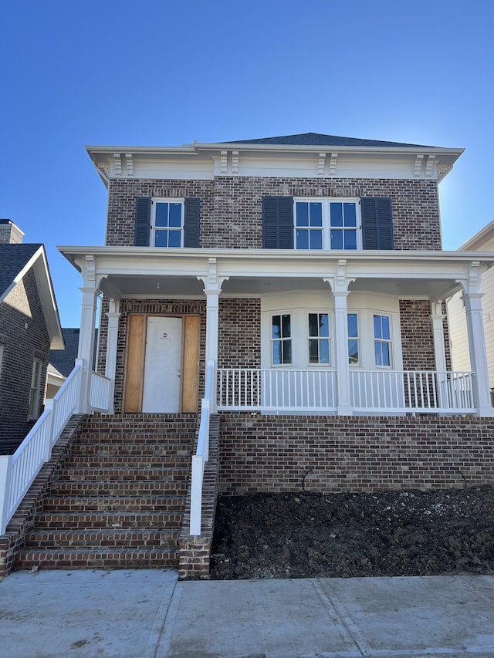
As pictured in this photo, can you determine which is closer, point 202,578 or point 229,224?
point 202,578

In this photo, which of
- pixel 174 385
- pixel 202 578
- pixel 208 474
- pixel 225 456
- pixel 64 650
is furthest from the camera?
pixel 174 385

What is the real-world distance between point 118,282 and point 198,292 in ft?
5.65

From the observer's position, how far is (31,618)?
13.6 feet

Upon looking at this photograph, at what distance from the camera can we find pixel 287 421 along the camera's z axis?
8375 mm

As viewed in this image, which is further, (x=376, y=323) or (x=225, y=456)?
(x=376, y=323)

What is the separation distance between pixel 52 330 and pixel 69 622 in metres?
10.9

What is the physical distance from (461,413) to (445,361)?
6.87ft

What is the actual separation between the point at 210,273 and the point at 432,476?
207 inches

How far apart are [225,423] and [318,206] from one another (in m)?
5.79

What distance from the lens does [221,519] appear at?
672 centimetres

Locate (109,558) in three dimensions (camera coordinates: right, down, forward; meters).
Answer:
(-1.51, 2.53, 5.43)

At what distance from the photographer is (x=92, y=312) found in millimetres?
9062

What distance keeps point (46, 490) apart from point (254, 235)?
6.88 m

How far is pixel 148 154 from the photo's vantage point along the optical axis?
1134 cm

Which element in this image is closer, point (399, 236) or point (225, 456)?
point (225, 456)

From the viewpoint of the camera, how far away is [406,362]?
35.1 ft

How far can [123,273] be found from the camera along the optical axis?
9.25 meters

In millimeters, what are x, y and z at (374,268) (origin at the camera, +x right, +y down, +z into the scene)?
(2440, -1150, 9414)

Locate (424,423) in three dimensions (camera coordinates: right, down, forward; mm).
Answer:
(3066, 1643, 8531)

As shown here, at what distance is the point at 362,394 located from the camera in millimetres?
10148

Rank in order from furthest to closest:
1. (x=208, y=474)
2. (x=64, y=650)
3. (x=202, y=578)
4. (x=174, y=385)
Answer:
(x=174, y=385), (x=208, y=474), (x=202, y=578), (x=64, y=650)

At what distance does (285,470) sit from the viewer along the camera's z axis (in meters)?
8.09
